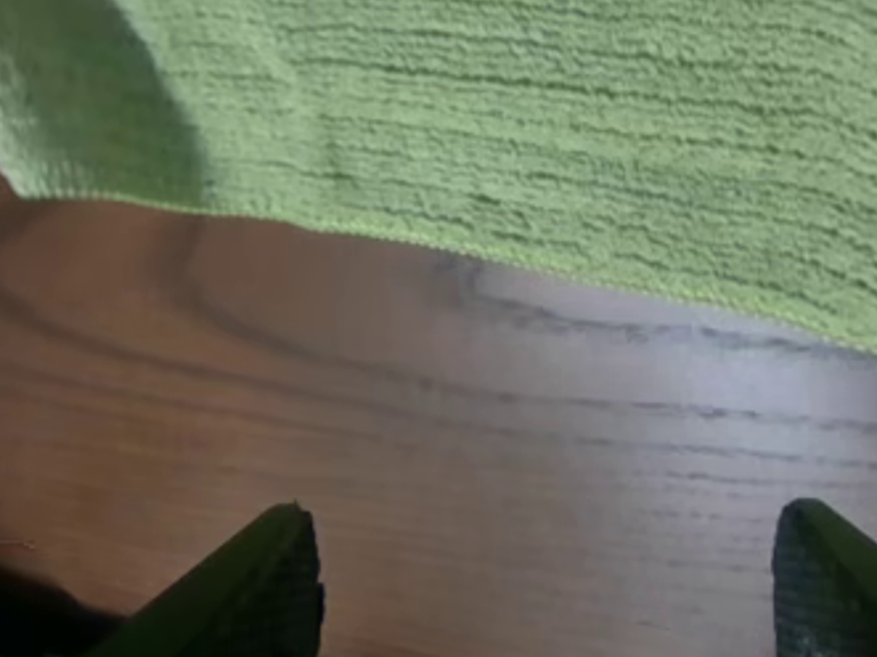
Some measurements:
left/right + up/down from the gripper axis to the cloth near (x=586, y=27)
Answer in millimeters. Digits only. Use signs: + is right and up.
10, 40
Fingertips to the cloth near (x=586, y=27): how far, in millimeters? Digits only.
112
